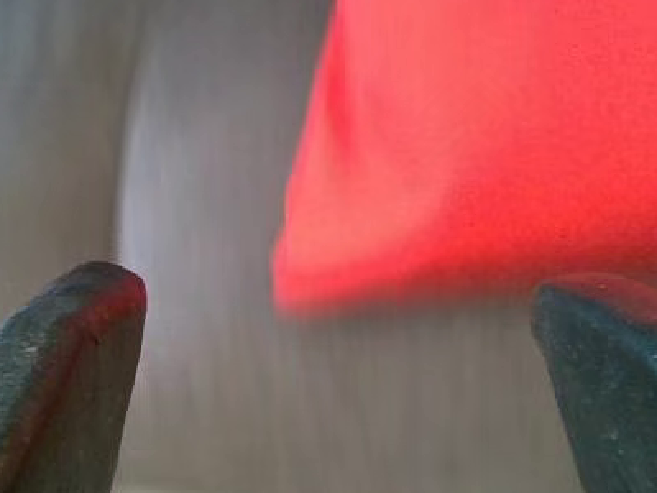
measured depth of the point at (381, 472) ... 12in
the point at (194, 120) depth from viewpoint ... 14in
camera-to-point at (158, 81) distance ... 15in
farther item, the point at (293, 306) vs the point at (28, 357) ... the point at (293, 306)
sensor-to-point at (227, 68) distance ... 14in
